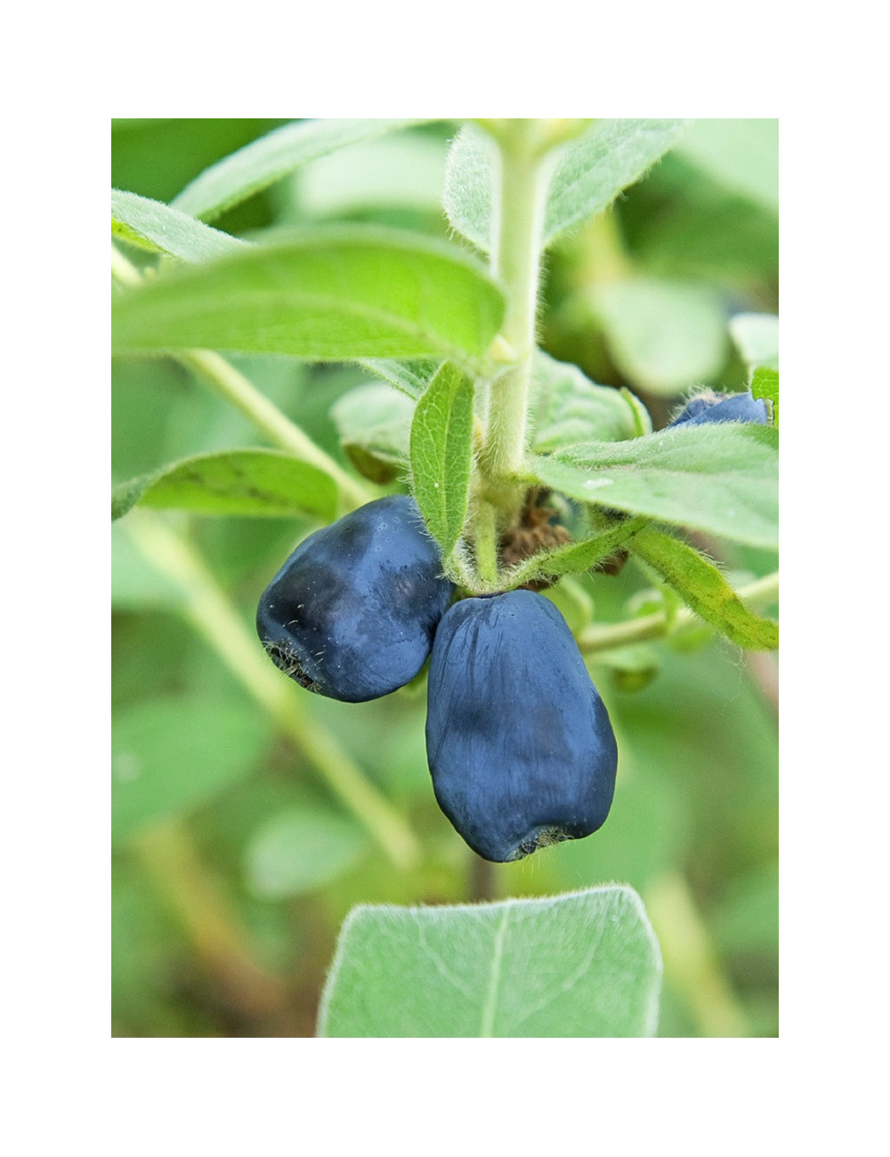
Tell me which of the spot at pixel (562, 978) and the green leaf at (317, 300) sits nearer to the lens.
The green leaf at (317, 300) is closest.

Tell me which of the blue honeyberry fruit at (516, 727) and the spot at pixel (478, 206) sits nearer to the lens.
The blue honeyberry fruit at (516, 727) is closest.

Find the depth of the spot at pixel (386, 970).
Close to 14.4 cm.

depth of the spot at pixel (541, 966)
Looks like 14.5 cm.

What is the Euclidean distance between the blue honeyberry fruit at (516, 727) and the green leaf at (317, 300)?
About 3.2 cm, straight-line.

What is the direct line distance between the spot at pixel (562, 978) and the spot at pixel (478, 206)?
Approximately 6.3 cm.

